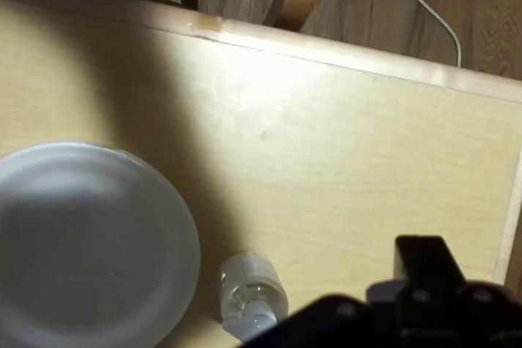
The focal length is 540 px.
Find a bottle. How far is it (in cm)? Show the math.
Pixel: (252, 297)
Opposite edges: (220, 307), (278, 280)
Size in pixels = √((278 - 220)² + (307 - 280)²) = 64 px
Physical size ≈ 5.3 cm
Depth = focal length × physical size / size in pixels = 540 × 5.3 / 64 = 44.7 cm
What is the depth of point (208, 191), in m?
0.53
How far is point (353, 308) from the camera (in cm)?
12.0
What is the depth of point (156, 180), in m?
0.51
